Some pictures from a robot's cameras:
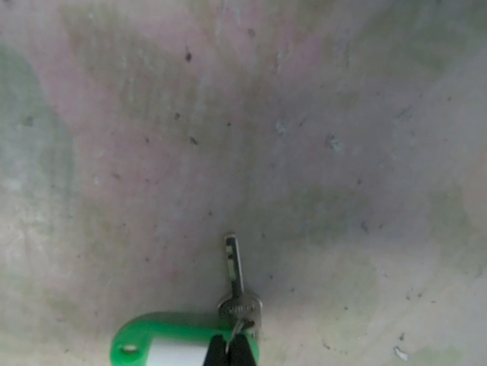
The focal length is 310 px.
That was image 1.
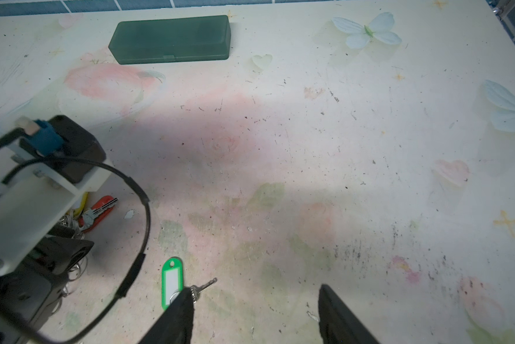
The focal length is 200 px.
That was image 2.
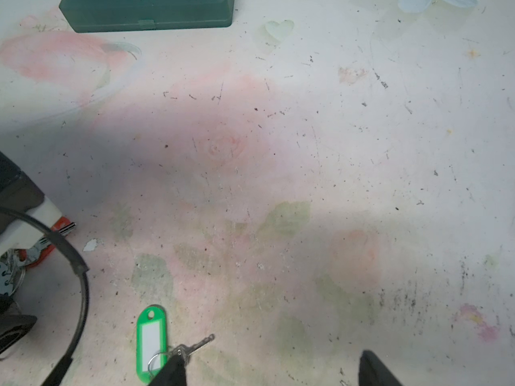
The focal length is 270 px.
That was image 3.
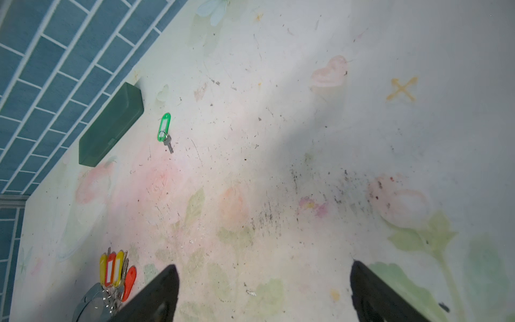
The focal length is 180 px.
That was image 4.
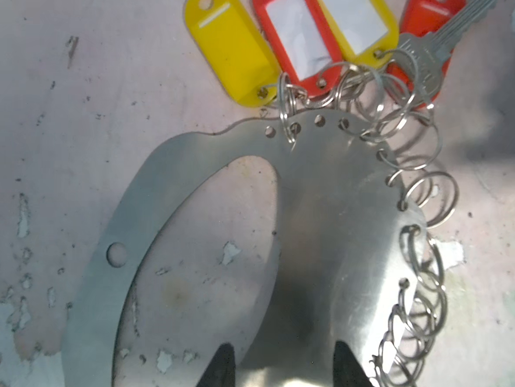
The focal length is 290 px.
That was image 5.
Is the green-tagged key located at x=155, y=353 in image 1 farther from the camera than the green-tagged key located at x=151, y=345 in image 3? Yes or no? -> No.
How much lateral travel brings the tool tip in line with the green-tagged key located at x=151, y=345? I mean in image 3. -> Left: 8.5 cm.
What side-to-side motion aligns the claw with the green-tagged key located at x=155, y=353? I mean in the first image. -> Left: 2.1 cm.
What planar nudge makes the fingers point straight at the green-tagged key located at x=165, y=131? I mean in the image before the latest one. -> Left: 16.1 cm, up: 0.1 cm.
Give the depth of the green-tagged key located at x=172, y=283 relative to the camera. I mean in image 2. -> 20.5 cm.
